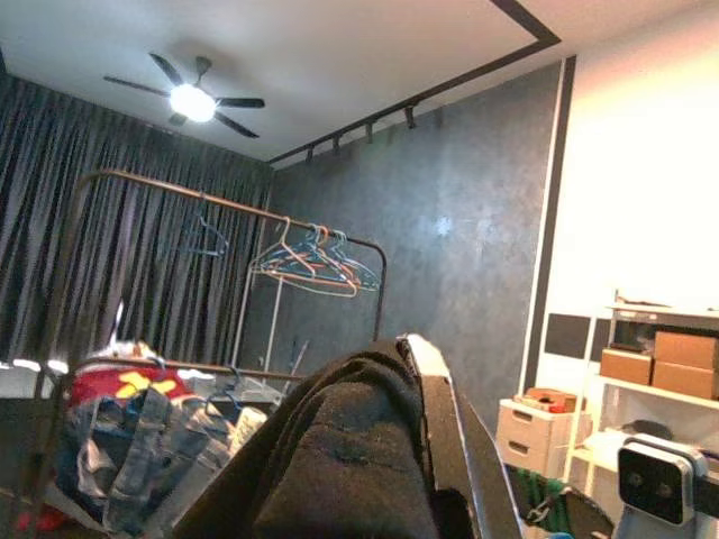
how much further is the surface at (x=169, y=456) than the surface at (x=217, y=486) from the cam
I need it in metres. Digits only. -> 0.809
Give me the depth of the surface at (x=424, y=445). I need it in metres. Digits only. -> 0.078
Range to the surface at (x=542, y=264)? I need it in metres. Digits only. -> 2.275
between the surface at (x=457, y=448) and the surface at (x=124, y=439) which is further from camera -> surface at (x=124, y=439)
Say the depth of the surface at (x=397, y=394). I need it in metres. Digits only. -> 0.082
